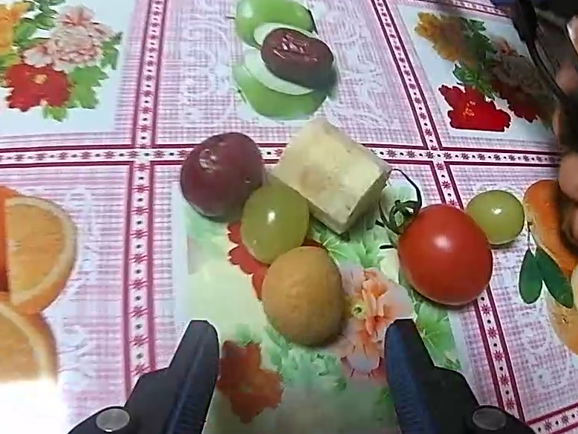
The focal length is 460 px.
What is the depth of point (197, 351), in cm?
10.3
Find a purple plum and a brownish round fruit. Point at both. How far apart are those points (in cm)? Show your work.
Purple plum: pixel (221, 174), depth ≈ 14.3 cm
Brownish round fruit: pixel (303, 294), depth ≈ 12.9 cm
Difference across the image ≈ 4.4 cm
Depth difference = 14.3 − 12.9 = 1.4 cm
Distance = √(difference across the image² + depth difference²) = √(4.4² + 1.4²) = 4.6 cm
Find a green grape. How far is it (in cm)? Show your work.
Location: (275, 220)
Edge pixels: (246, 252), (299, 194)
Apparent span = √((299 − 246)² + (252 − 194)²) = 79 px
True span ≈ 2.5 cm
Distance = focal length × true span / apparent span = 460 × 2.5 / 79 = 14.6 cm
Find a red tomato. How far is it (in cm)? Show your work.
Location: (445, 253)
Edge pixels: (414, 291), (477, 223)
Apparent span = √((477 − 414)² + (291 − 223)²) = 93 px
True span ≈ 3.1 cm
Distance = focal length × true span / apparent span = 460 × 3.1 / 93 = 15.3 cm
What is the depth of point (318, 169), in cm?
14.7
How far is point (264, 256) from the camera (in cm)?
14.5
